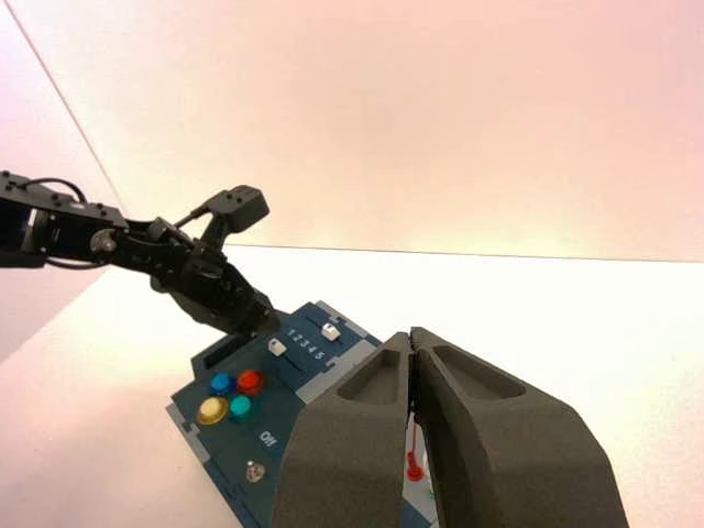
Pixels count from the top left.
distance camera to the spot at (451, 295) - 70 cm
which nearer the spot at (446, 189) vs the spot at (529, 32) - The spot at (529, 32)
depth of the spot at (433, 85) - 62 cm
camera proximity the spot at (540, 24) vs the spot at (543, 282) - The spot at (540, 24)
